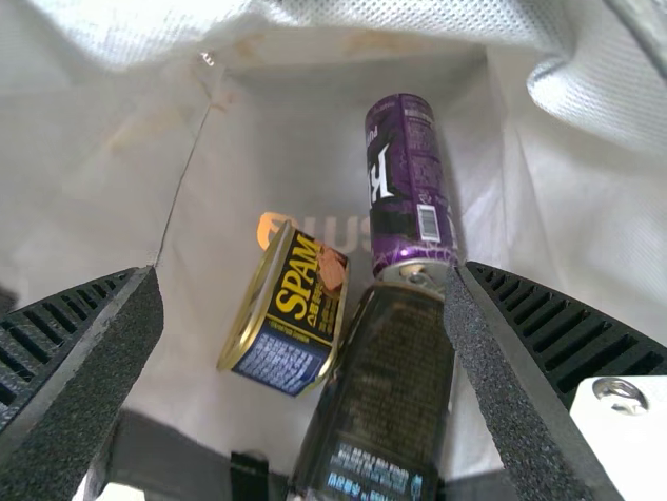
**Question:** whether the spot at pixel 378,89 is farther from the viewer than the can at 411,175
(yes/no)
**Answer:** Yes.

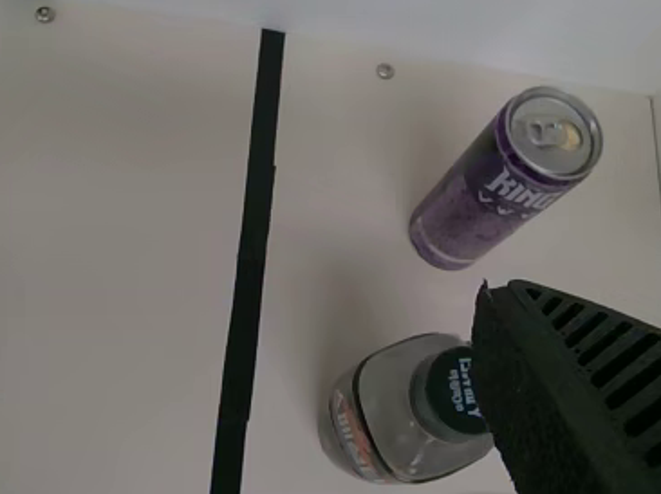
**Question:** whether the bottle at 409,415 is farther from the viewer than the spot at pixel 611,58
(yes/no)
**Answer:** No.

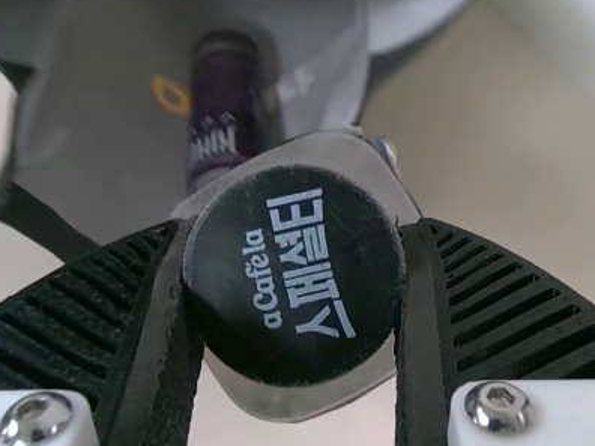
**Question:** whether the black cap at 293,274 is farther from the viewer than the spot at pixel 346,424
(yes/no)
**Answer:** No.

